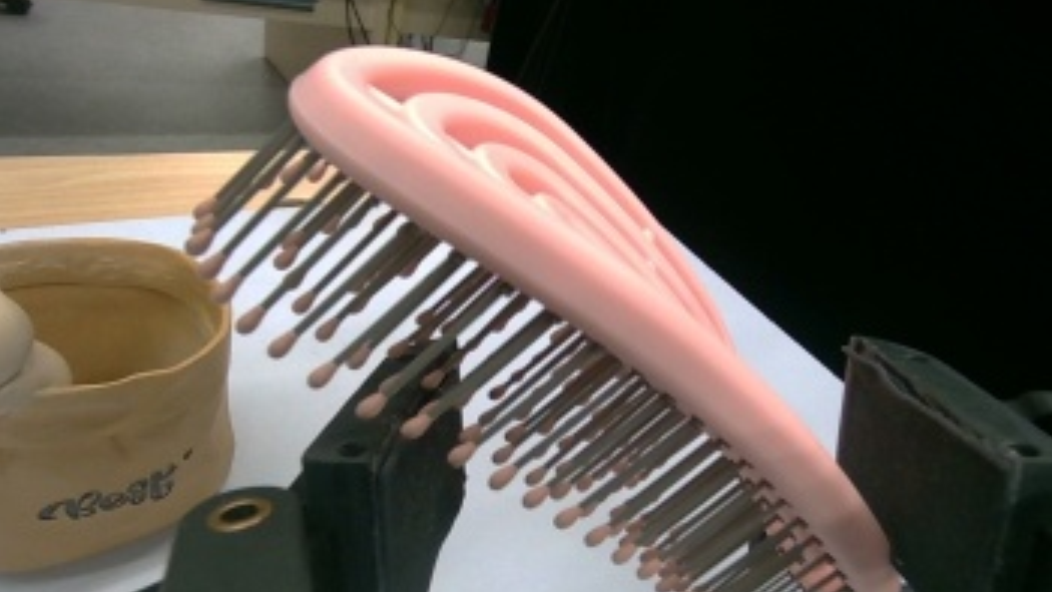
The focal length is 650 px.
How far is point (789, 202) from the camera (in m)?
1.171
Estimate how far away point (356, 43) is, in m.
1.417
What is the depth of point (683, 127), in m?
1.327
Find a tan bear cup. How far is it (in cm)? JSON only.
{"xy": [82, 392], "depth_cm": 16.4}
